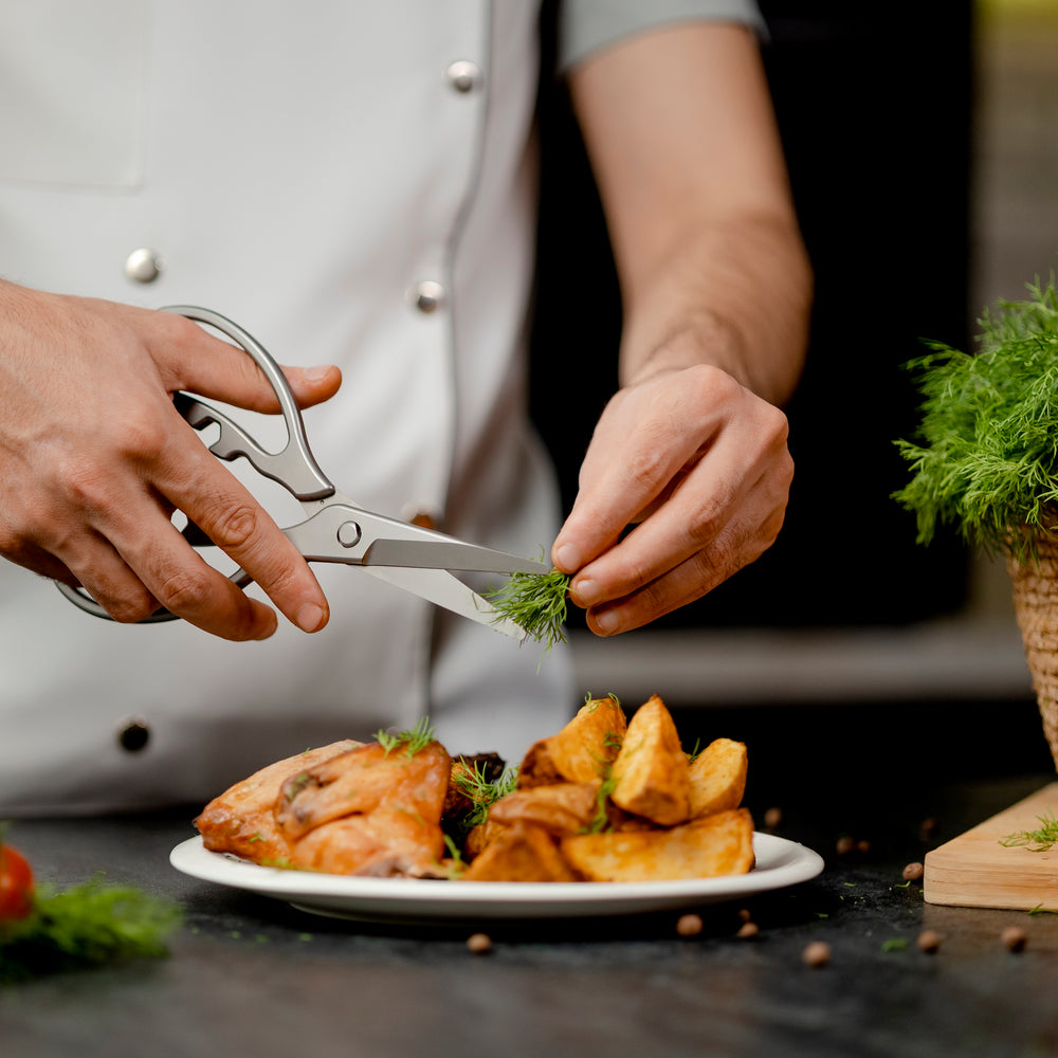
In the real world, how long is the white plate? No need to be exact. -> about 10 inches
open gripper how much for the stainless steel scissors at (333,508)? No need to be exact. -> about 4 inches
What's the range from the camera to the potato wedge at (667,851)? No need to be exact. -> about 30 inches
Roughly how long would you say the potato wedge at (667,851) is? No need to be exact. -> about 3 inches
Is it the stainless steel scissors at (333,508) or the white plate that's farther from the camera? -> the stainless steel scissors
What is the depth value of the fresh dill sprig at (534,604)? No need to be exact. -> about 34 inches
